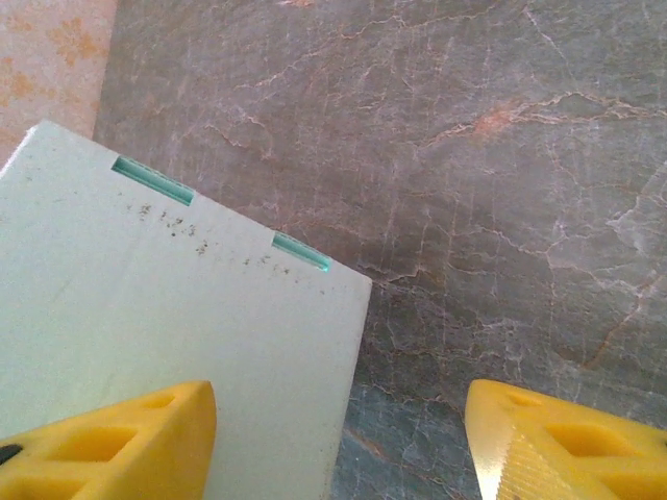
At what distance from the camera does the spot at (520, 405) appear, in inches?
Roughly 3.1 in.
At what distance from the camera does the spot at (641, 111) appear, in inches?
Roughly 5.3 in.
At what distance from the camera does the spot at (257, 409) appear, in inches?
Roughly 3.9 in.
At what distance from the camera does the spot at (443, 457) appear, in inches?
Roughly 7.1 in.
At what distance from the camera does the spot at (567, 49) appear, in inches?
Roughly 6.0 in.
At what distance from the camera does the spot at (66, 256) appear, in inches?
Roughly 3.4 in.
